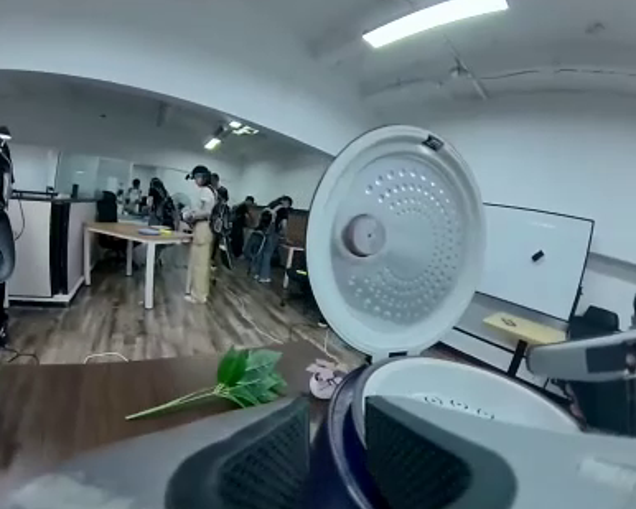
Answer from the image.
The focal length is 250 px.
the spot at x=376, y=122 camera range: 3466 mm
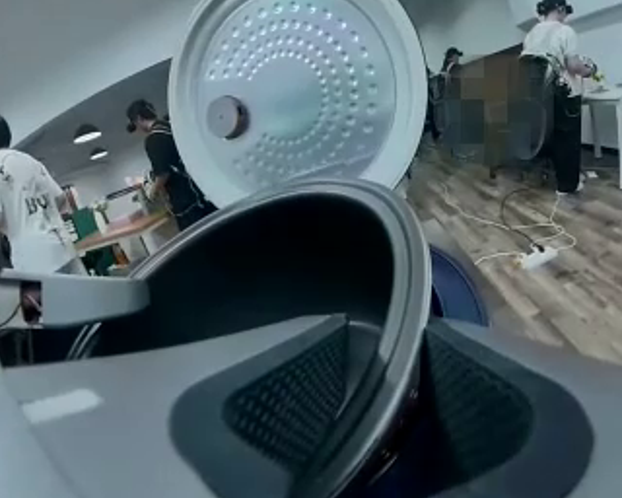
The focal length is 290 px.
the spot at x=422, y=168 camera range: 3726 mm
